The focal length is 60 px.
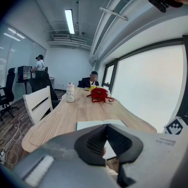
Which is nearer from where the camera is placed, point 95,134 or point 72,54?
point 95,134

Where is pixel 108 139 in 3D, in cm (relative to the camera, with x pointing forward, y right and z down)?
(8.7, 2.5, 8.9)

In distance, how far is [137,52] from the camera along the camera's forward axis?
2.445 ft

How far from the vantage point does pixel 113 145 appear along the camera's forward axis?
7.3 cm

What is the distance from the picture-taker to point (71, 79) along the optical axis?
3.198 metres

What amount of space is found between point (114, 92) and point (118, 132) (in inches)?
63.50

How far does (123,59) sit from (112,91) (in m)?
0.973

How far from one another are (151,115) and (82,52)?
3.879 meters

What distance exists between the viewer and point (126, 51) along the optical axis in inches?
35.57

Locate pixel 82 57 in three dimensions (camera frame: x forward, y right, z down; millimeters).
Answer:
(2956, -706, -2113)

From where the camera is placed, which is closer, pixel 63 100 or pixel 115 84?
pixel 63 100

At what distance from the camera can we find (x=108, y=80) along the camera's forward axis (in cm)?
212.0

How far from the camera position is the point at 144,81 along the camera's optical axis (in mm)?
677

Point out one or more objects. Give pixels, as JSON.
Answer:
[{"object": "ceiling tube lamp", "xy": [70, 21]}]

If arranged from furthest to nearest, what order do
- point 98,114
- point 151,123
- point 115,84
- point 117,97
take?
1. point 115,84
2. point 117,97
3. point 151,123
4. point 98,114

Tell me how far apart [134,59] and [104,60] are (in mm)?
1181

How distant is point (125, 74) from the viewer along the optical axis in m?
1.158

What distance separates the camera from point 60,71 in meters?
2.993
